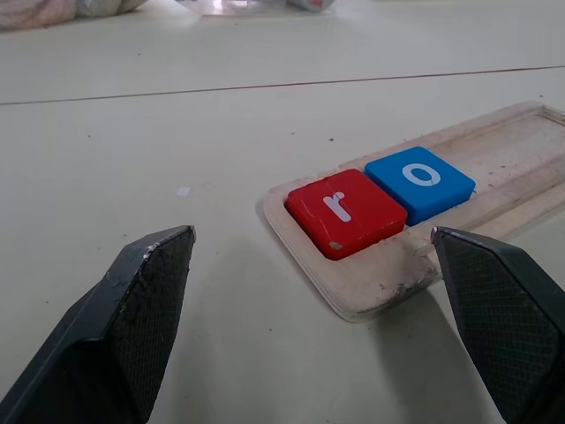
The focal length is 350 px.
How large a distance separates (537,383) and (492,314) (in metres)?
0.015

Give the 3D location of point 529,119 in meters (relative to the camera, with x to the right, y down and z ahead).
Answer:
(0.134, -0.051, 0.185)

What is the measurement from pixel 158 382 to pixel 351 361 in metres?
0.049

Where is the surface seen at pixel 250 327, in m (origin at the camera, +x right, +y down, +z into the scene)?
(-0.009, 0.033, 0.100)

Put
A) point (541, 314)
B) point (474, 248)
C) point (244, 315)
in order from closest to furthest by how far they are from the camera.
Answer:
point (541, 314) → point (474, 248) → point (244, 315)

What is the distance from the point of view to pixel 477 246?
8.1 centimetres

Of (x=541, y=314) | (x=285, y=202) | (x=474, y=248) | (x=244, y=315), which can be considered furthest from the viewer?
(x=285, y=202)

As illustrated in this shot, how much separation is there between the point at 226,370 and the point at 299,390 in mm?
20

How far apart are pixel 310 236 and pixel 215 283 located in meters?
0.035

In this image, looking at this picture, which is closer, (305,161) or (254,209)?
(254,209)

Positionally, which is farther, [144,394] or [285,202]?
[285,202]

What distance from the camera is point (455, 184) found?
5.33 inches

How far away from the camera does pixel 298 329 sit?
100 millimetres

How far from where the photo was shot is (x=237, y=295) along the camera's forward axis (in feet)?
0.354

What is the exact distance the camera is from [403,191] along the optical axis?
5.19 inches

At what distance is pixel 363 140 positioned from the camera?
0.553 feet

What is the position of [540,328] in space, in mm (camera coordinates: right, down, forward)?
(46, 20, 61)

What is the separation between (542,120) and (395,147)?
92 mm

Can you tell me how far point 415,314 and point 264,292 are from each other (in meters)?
0.046

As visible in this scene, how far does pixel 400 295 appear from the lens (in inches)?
4.10

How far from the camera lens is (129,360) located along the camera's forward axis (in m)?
0.062

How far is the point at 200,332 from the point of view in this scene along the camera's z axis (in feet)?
0.324

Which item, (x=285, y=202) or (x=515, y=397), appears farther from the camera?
(x=285, y=202)
